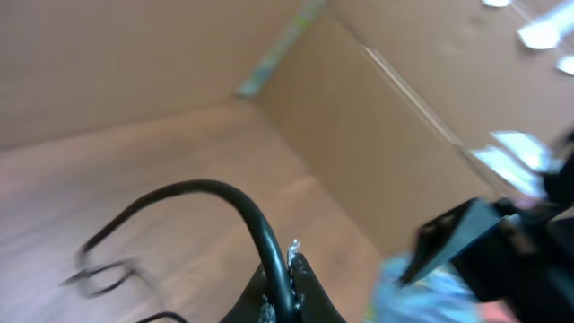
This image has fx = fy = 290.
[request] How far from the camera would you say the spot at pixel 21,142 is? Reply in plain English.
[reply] Maybe 55.3 cm.
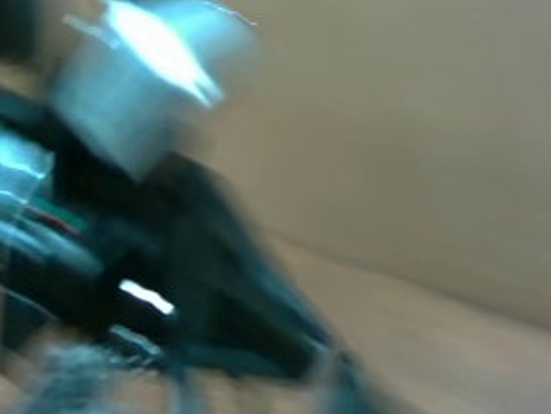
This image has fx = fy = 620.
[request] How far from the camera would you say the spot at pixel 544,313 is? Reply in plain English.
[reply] Maybe 75.3 cm.
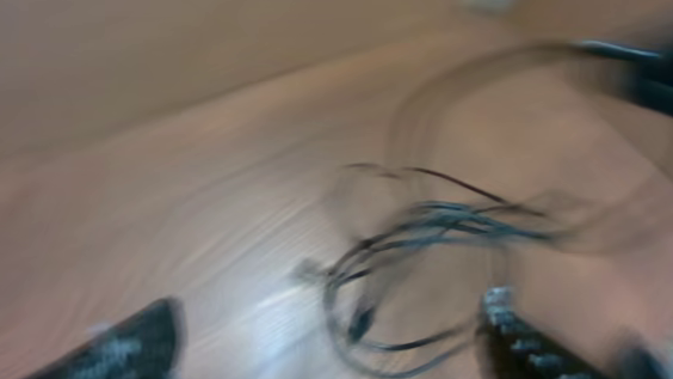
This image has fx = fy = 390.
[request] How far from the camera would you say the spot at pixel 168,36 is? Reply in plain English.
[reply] Maybe 57.8 cm.
